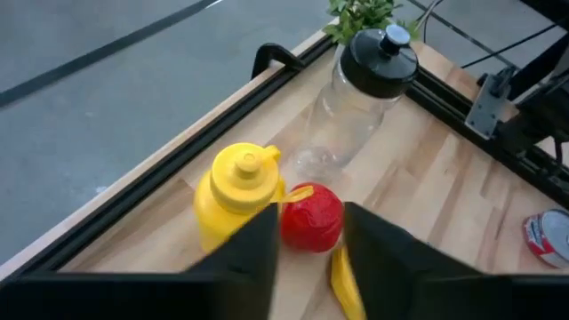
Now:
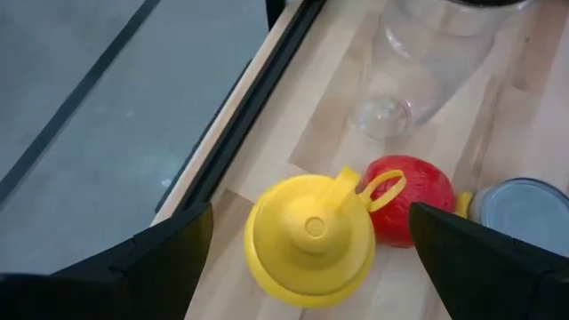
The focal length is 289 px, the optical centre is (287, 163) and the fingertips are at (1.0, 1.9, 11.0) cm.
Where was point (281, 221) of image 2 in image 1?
[230, 161]
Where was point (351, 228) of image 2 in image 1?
[268, 174]
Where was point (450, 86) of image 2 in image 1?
[355, 143]
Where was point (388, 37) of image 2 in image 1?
[323, 102]
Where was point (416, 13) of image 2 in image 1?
[337, 91]
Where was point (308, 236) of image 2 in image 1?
[245, 161]
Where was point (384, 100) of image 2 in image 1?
[319, 151]
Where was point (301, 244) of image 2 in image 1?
[240, 164]
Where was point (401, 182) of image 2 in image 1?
[311, 190]
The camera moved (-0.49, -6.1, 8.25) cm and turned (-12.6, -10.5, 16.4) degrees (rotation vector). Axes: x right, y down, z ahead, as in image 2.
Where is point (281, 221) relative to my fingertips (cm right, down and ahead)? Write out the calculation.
Same point in image 1: (230, 161)
Lens distortion: small
Corrected for the turn = (230, 161) rotated by (12.6, 10.5, -16.4) degrees = (275, 107)
Disparity in y = 107 − 221 = -114 px
Pixels from centre = 107 − 163 = -56 px
Depth = (focal length × move down − pixels from centre × move ahead) ÷ disparity = (289 × (-6.1) − (-56) × 8.25) ÷ (-114) = (-1762.9 − (-462)) ÷ (-114) = -1300.9 ÷ (-114) = 11.4 cm
Right of the camera = (x − centre x) × depth ÷ focal length = (281 − 287) × 11.4 ÷ 289 = -0.2 cm
Down from the camera = (y − centre y) × depth ÷ focal length = (221 − 163) × 11.4 ÷ 289 = 2.3 cm
From the fingertips = (right, down, depth) − fingertips = (-0.2, 2.3, 11.4) − (1.0, 1.9, 11.0) = (-1.2, 0.4, 0.4) cm
Between the fingers? yes
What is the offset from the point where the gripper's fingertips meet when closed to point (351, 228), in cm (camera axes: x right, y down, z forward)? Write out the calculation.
Same point in image 1: (268, 174)
Lens distortion: small
Corrected for the turn = (268, 174) rotated by (12.6, 10.5, -16.4) degrees = (315, 108)
Disparity in y = 108 − 228 = -120 px
Pixels from centre = 108 − 163 = -55 px
Depth = (focal length × move down − pixels from centre × move ahead) ÷ disparity = (289 × (-6.1) − (-55) × 8.25) ÷ (-120) = (-1762.9 − (-453.75)) ÷ (-120) = -1309.15 ÷ (-120) = 10.9 cm
Right of the camera = (x − centre x) × depth ÷ focal length = (351 − 287) × 10.9 ÷ 289 = 2.4 cm
Down from the camera = (y − centre y) × depth ÷ focal length = (228 − 163) × 10.9 ÷ 289 = 2.5 cm
From the fingertips = (right, down, depth) − fingertips = (2.4, 2.5, 10.9) − (1.0, 1.9, 11.0) = (1.4, 0.6, -0.1) cm
Between the fingers? yes
